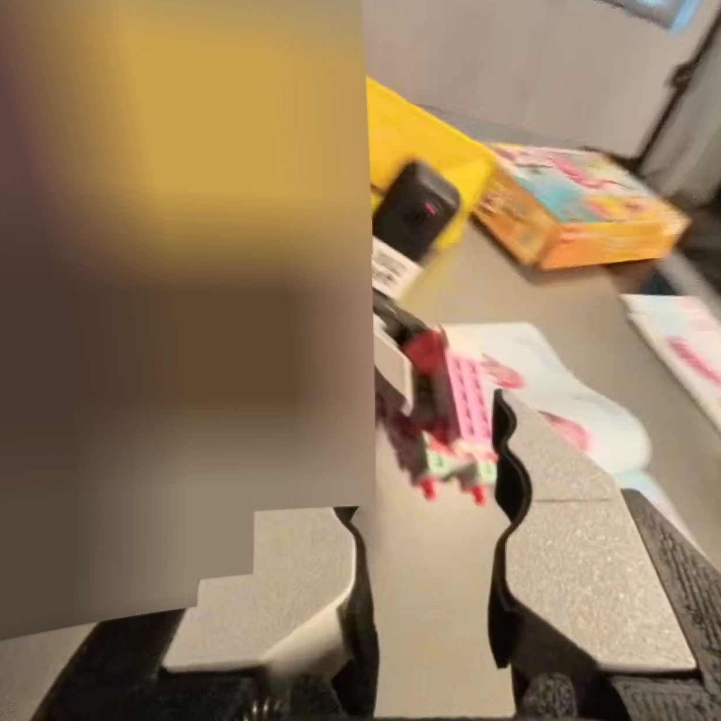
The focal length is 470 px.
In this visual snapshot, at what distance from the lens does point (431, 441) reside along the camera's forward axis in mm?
174

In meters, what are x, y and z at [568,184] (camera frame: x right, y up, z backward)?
(0.280, 0.223, -0.612)

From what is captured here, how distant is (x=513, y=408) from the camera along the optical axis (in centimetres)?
11.5

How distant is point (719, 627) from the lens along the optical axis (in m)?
0.05

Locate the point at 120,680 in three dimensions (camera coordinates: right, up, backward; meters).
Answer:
(-0.030, -0.042, -0.061)

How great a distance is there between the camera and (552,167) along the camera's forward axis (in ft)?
2.09

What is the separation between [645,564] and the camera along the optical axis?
0.07 metres

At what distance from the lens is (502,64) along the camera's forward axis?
9.558ft

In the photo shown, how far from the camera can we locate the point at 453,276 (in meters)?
0.53

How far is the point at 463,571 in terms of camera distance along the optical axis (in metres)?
0.28

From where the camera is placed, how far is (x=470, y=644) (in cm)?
24.3
